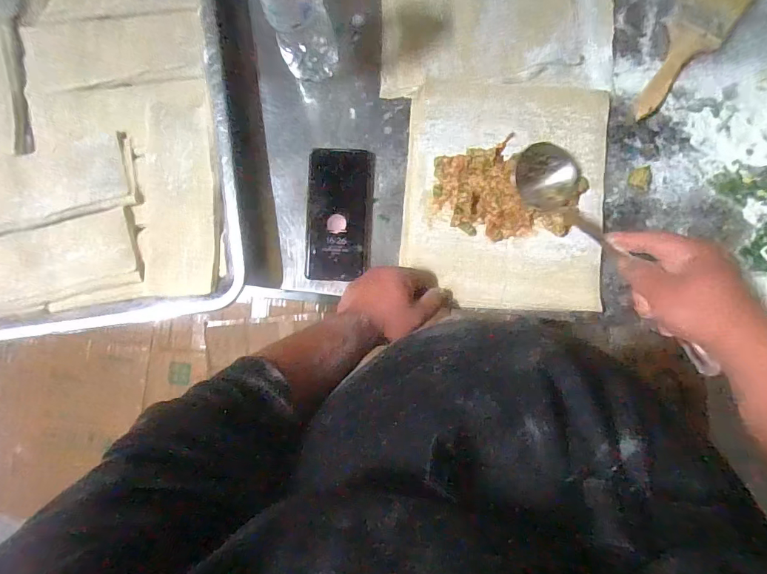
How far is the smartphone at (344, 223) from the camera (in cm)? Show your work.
Opposite edges: (341, 149), (335, 281)
Physical size across the view ~ 16.6 cm
Size in pixels = sqrt((341 - 335)**2 + (281 - 149)**2) = 132 px
Focal length ~ 440 px
Distance from the camera = focal length * physical size / size in pixels = 440 * 16.6 / 132 = 55.3 cm
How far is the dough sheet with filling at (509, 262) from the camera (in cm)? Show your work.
Opposite edges: (503, 85), (503, 308)
Physical size across the view ~ 27.7 cm
Size in pixels = 308 - 85 = 223 px
Distance from the camera = focal length * physical size / size in pixels = 440 * 27.7 / 223 = 54.7 cm
